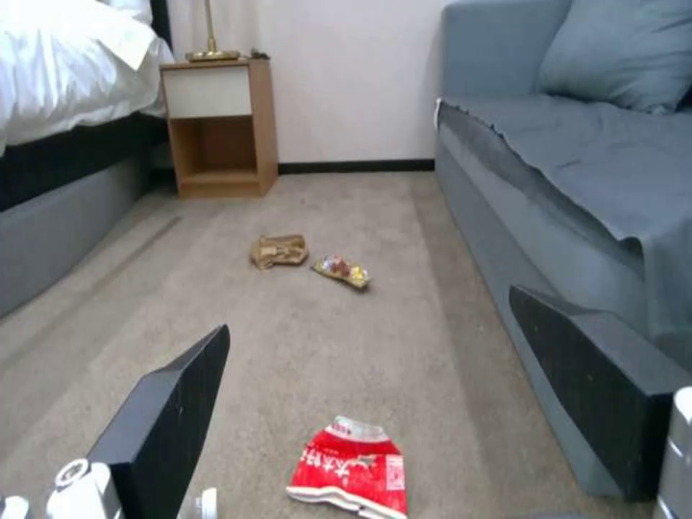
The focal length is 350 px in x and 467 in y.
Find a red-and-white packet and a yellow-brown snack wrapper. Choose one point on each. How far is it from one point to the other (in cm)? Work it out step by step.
Red-and-white packet: at (349, 466), depth ≈ 50.9 cm
Yellow-brown snack wrapper: at (342, 269), depth ≈ 98.2 cm
Offset in the image plane ≈ 19.9 cm
Depth offset = 98.2 − 50.9 = 47.3 cm
Straight-line distance = √(offset in the image plane² + depth offset²) = √(19.9² + 47.3²) = 51.3 cm
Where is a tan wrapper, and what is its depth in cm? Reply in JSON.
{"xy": [279, 249], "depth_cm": 104.8}
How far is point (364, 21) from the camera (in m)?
1.637
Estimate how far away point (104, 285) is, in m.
0.990
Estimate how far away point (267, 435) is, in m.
0.582
